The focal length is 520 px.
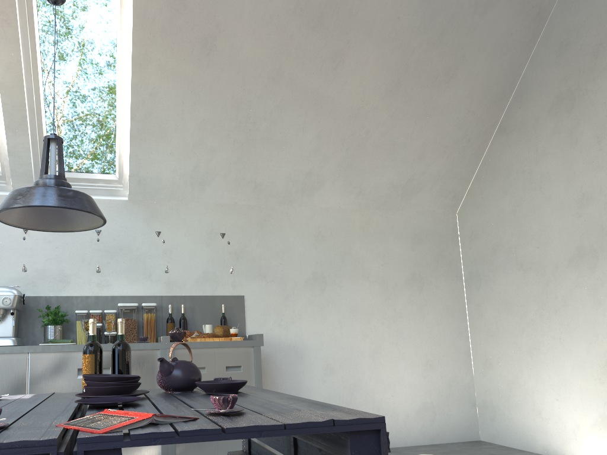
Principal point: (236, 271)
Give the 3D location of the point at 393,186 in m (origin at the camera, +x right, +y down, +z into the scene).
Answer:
(1.55, -0.85, 5.21)

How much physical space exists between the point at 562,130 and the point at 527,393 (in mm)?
2292

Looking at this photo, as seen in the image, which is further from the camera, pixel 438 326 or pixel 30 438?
pixel 438 326

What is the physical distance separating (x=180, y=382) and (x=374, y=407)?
3220 mm

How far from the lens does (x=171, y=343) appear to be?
4.07 meters

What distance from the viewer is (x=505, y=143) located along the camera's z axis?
193 inches

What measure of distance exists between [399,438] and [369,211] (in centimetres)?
227

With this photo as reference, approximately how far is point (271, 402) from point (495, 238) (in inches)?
162

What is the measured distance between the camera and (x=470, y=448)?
4.84 metres

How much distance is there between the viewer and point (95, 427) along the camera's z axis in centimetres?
127

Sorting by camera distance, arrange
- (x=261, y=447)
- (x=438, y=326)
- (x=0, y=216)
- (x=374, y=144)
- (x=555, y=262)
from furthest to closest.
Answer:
(x=438, y=326), (x=374, y=144), (x=555, y=262), (x=261, y=447), (x=0, y=216)

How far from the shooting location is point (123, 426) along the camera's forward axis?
124cm

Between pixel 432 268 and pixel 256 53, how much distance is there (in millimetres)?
2825

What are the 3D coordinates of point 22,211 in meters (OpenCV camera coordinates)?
(-0.92, -0.26, 2.20)

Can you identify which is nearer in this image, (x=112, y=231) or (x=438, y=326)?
(x=112, y=231)

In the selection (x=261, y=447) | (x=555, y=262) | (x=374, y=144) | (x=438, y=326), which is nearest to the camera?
(x=261, y=447)

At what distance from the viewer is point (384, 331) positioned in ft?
16.9

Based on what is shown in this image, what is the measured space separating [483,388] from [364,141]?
271cm

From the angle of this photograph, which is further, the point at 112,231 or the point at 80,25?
the point at 112,231

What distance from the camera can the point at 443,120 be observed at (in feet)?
15.9

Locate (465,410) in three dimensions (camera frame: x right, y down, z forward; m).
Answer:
(2.27, 1.40, 5.24)

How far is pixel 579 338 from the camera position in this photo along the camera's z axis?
13.6 feet

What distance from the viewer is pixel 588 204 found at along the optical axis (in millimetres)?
4049
